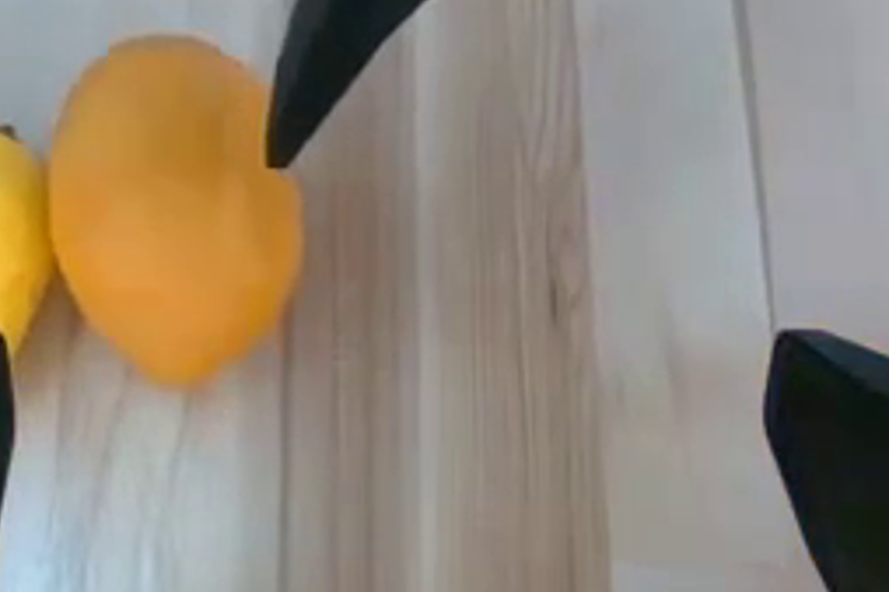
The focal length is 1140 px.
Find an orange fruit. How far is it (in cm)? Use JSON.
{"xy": [180, 239], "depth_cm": 23.5}
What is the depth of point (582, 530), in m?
0.264
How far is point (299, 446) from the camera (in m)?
0.271
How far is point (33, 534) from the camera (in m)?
0.264
